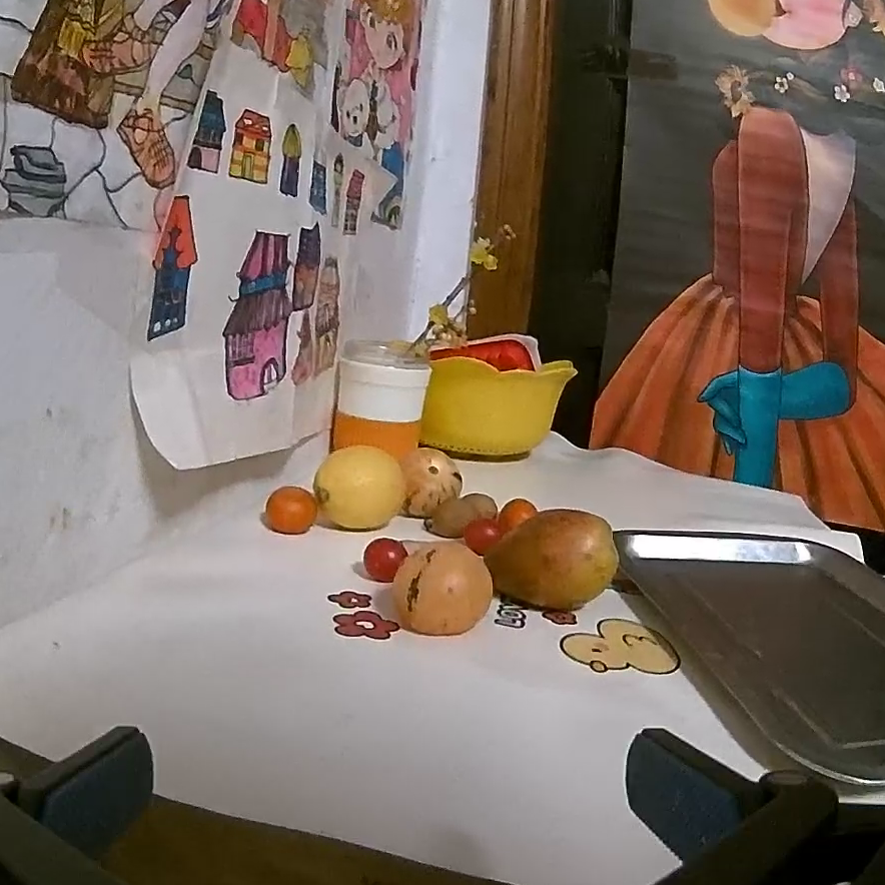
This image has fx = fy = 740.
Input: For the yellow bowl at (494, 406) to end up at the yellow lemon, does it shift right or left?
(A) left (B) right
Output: A
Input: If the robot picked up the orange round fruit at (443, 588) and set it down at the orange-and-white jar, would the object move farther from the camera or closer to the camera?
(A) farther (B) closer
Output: A
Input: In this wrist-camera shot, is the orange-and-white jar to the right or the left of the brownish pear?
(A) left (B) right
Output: A
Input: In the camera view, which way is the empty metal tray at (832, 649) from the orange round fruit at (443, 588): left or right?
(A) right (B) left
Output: A
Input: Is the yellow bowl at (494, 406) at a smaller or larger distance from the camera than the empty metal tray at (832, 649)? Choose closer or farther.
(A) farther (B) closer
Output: A
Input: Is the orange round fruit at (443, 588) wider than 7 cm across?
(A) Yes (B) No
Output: B
